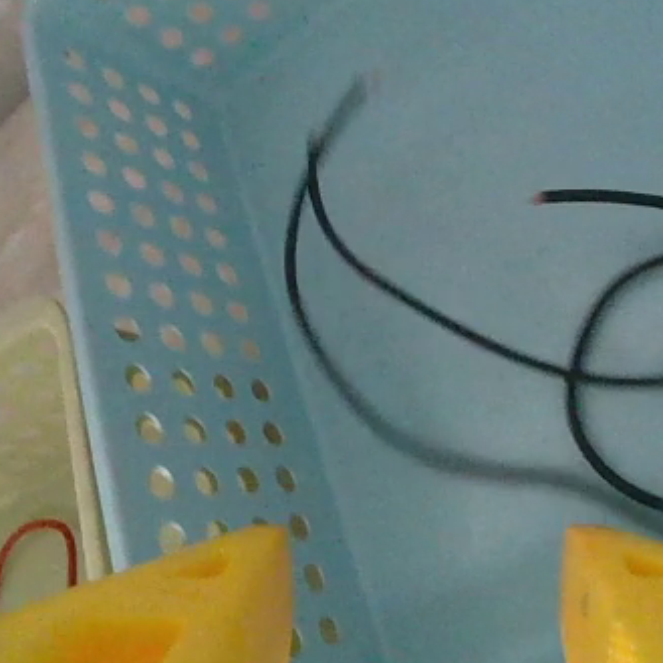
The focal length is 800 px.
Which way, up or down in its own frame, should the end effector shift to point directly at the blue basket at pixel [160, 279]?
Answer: Down.
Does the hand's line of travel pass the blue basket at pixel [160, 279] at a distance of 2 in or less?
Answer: No.
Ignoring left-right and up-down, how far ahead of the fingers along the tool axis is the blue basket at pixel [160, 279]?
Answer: Around 148 mm.
